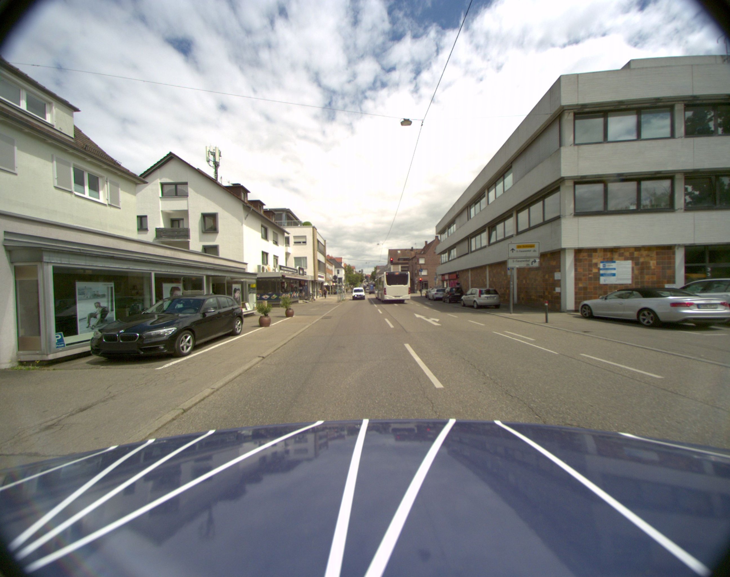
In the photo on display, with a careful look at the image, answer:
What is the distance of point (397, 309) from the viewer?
1940 centimetres

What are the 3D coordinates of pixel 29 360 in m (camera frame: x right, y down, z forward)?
(-6.77, 1.39, 5.16)

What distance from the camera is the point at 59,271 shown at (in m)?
5.46

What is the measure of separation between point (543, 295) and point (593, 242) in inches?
155

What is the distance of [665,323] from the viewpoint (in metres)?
8.38

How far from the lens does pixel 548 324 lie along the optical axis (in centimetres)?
1112

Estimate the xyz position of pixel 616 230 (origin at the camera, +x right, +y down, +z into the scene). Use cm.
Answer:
(1256, -303, 1287)

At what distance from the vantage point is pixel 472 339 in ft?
26.4

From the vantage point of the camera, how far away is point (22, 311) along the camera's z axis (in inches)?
211

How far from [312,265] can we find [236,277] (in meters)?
25.4

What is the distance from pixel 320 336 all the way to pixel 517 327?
812 cm

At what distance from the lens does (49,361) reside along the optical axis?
526cm

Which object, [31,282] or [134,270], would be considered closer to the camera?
[31,282]

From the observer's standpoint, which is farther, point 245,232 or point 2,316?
point 245,232

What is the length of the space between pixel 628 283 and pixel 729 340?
7290 millimetres

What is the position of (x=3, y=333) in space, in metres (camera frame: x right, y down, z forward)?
(-7.21, 0.83, 5.09)

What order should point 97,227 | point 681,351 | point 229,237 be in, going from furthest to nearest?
point 229,237 → point 97,227 → point 681,351

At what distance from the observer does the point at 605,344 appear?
7354 mm

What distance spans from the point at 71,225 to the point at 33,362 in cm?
994

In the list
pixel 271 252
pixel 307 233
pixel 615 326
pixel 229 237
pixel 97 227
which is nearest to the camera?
pixel 615 326

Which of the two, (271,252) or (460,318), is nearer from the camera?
(460,318)

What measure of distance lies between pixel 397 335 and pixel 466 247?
24.6 metres

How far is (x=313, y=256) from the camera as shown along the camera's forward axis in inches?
1500
